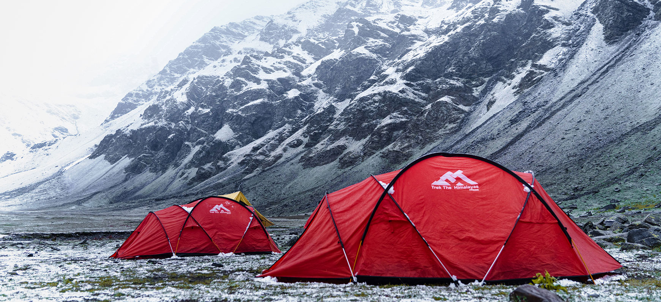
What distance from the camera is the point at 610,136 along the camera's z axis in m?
40.0

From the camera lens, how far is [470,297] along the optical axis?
5676mm

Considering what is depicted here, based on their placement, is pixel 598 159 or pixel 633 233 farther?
pixel 598 159

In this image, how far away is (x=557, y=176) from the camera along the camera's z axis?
124ft

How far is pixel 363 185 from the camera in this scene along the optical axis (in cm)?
894

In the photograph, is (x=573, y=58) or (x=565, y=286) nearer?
(x=565, y=286)

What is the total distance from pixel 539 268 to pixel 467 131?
226 ft

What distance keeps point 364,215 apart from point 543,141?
52.5m

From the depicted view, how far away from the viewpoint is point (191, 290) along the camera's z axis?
6973 mm

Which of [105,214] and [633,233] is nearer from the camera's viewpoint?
[633,233]

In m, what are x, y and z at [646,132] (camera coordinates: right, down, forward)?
(39.22, -2.33, 36.53)

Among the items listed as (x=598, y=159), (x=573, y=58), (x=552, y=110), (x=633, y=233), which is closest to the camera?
(x=633, y=233)

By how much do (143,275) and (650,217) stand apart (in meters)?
21.4

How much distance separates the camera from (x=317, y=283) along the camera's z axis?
23.9 ft

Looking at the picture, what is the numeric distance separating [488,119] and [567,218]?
68.5 meters

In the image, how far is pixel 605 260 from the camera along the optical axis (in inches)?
287

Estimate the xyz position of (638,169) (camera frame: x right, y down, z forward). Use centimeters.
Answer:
(3220, 189, 3077)

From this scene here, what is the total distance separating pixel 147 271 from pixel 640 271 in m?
13.7

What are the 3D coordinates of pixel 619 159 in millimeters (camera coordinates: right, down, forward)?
(33744, 955, 34406)

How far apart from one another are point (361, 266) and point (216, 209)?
874 cm

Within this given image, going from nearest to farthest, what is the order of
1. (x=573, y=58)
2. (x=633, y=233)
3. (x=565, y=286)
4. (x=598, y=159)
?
1. (x=565, y=286)
2. (x=633, y=233)
3. (x=598, y=159)
4. (x=573, y=58)

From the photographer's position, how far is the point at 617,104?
46062 millimetres

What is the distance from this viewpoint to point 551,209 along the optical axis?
24.1 ft
